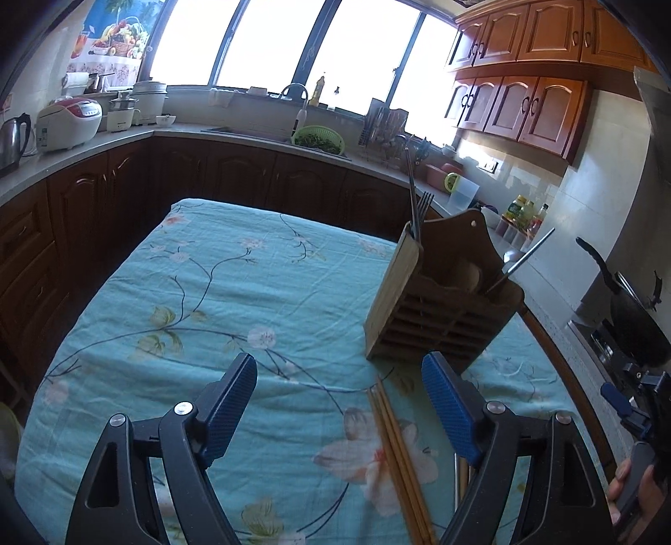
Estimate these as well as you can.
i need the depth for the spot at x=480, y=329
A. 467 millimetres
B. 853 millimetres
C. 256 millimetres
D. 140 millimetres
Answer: C.
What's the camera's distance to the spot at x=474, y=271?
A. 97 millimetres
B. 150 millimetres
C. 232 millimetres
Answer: C.
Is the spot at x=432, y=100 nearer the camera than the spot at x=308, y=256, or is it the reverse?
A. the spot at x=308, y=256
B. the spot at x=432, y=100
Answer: A.
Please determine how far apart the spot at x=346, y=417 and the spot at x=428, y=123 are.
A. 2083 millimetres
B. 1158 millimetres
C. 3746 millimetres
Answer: A.
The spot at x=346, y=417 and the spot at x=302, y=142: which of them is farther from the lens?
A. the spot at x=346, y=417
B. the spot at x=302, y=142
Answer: B.
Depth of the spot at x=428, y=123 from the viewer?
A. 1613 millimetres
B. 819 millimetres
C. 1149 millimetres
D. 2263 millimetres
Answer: A.
